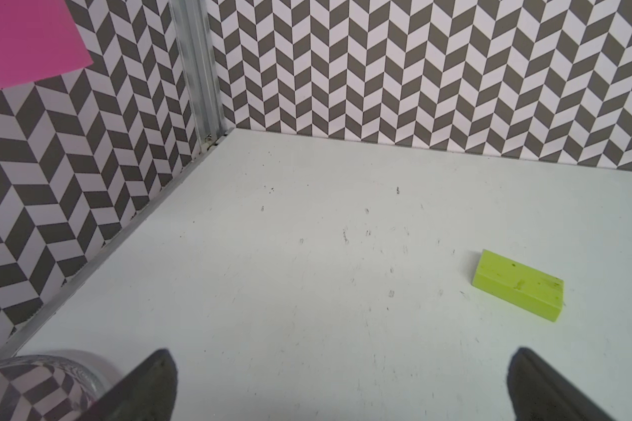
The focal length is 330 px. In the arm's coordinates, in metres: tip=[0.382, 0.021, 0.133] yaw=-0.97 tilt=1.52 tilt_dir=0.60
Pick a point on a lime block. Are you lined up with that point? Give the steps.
Lime block: at (518, 285)
Where the gripper would land if lowered straight down: below the picture
Offset right in the picture ≈ 0.147 m
Offset up in the picture ≈ 0.123 m
Picture right, in the arm's axes = (cos(yaw), sin(yaw)) = (cos(-0.97), sin(-0.97)) = (0.565, -0.825)
Picture up, in the arm's axes = (-sin(yaw), cos(yaw)) = (0.825, 0.565)
Move = offset right × picture right + offset up × picture up = 0.147 × (0.565, -0.825) + 0.123 × (0.825, 0.565) = (0.185, -0.052) m
New position = tip + move = (0.382, 0.021) + (0.185, -0.052) = (0.567, -0.031) m
Distance to move = √(0.185² + (-0.052)²) = 0.192 m
Lined up (within 0.02 m)? 0.192 ≥ 0.02, so no
